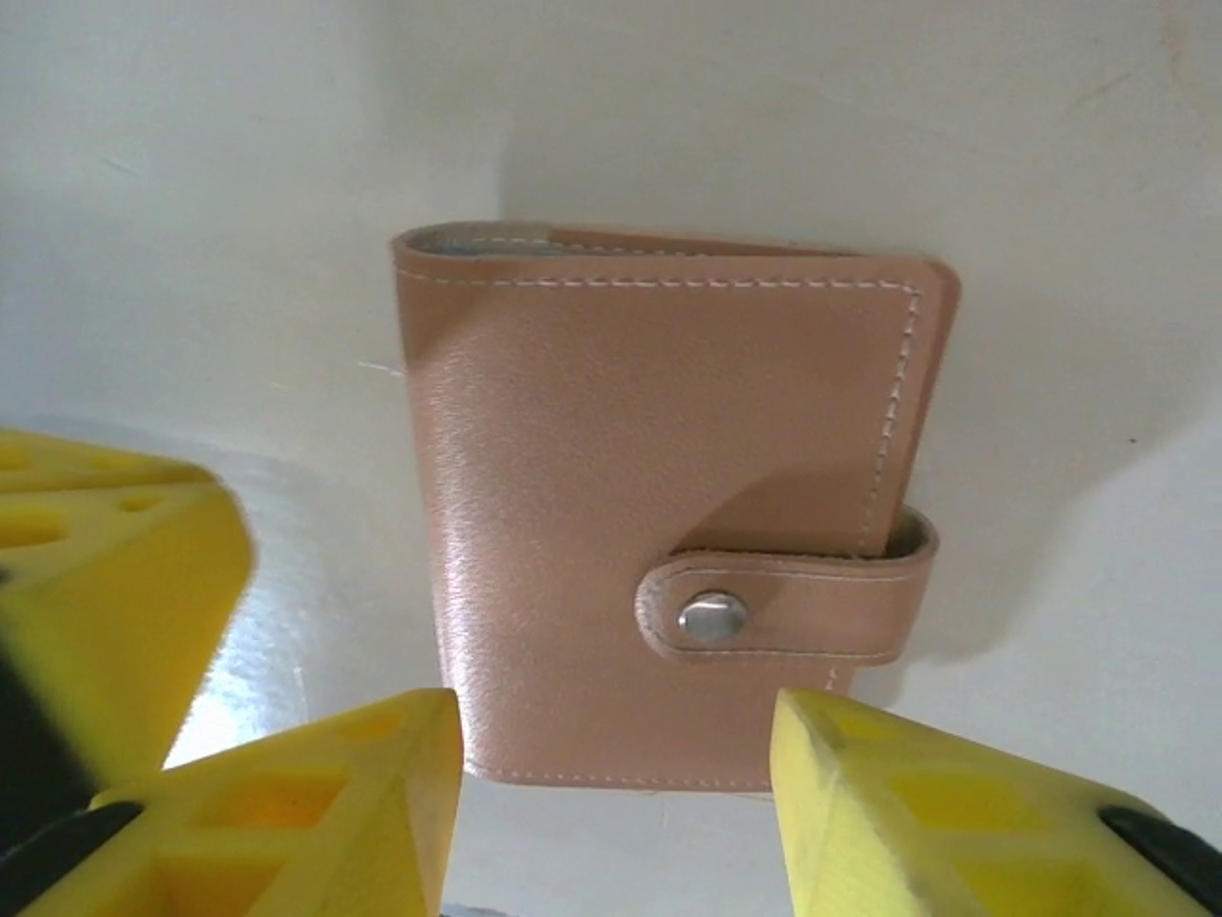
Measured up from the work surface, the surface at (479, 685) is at two centimetres.
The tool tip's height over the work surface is five centimetres.
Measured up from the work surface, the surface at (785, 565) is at two centimetres.
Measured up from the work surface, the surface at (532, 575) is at two centimetres.
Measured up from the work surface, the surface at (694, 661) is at two centimetres.
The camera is eleven centimetres above the work surface.
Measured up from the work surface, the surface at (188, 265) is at zero centimetres.
